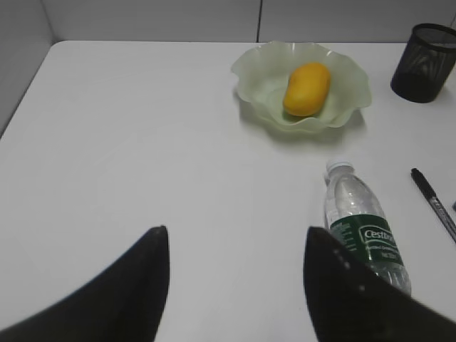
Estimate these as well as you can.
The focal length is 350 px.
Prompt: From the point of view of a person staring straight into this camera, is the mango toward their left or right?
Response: Left.

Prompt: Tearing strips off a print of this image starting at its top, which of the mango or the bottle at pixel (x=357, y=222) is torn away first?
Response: The mango.

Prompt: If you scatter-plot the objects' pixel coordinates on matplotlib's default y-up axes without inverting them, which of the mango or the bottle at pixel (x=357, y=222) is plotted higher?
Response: The bottle.

